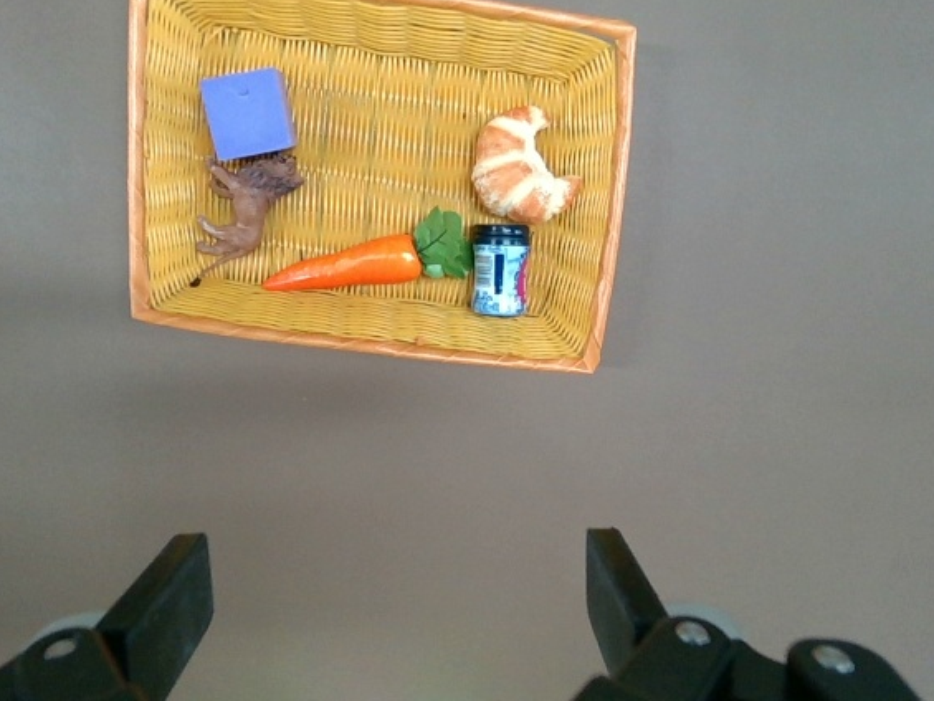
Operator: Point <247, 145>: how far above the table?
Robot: 6.2cm
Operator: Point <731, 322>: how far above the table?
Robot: 0.0cm
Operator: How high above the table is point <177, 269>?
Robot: 2.8cm
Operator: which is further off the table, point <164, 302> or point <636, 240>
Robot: point <164, 302>
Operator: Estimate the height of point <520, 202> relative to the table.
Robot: 4.9cm
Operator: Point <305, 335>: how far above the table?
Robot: 5.7cm
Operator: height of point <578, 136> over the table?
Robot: 2.2cm
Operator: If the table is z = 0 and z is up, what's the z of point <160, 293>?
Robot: 4.6cm
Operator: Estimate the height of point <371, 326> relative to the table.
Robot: 4.1cm
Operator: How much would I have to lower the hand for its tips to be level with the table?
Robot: 43.1cm
